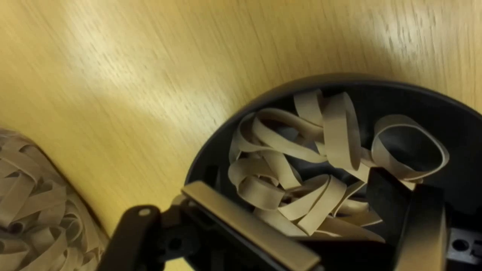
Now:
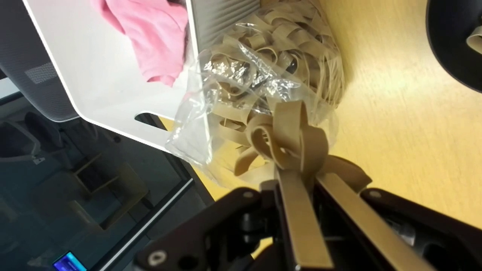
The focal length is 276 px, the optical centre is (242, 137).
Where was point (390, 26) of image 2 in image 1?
[135, 181]
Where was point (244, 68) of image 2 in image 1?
out of view
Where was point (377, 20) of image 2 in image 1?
[118, 174]
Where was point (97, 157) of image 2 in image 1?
out of view
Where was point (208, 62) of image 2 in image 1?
out of view
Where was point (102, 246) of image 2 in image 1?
out of view
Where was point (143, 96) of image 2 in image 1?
out of view
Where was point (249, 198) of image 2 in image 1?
on the gripper
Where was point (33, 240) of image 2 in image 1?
out of view
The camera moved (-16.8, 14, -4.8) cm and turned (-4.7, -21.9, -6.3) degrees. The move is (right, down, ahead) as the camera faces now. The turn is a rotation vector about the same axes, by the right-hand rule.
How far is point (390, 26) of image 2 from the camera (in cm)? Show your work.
In image 1: (135, 181)
Lens distortion: small
Without the rotation = (135, 181) rotated by (4.7, 21.9, 6.3) degrees = (243, 150)
Shift in x = 243 - 390 = -147 px
Pixels from centre = 243 - 242 = 1 px
Depth = (focal length * move right - pixels from centre * move ahead) / shift = (276 * (-16.8) - 1 * (-4.8)) / (-147) = (-4636.8 - (-4.8)) / (-147) = -4632 / (-147) = 31.5 cm
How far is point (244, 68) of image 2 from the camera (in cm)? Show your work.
In image 1: out of view, so can't triangulate
Estimated depth: about 23.5 cm
